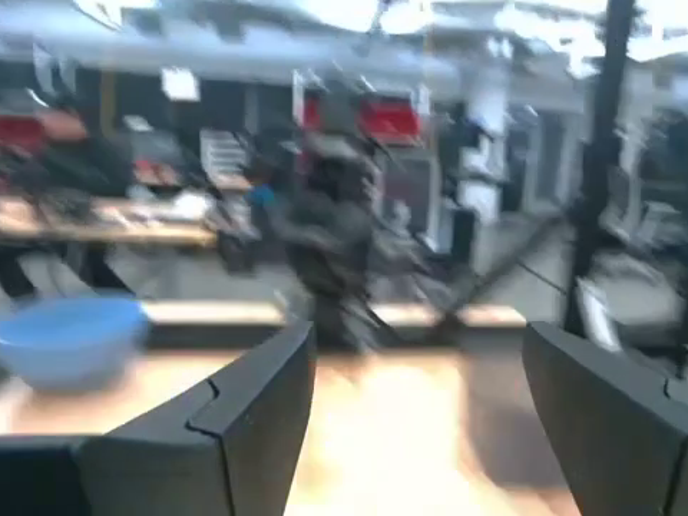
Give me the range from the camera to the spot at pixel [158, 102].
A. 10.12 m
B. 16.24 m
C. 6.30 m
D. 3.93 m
D.
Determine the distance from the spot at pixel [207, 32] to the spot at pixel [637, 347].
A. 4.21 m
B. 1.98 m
A.
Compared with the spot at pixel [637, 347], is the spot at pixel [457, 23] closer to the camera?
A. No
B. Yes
A.
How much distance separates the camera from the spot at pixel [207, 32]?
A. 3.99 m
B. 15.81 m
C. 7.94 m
A.
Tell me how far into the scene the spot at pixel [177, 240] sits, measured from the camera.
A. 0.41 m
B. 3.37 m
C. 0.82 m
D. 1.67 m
D.
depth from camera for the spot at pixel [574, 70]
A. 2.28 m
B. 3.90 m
B.
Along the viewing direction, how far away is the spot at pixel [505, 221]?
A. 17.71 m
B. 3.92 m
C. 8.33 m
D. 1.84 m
B.
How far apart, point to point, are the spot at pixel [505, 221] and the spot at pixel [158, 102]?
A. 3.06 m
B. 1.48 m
A.
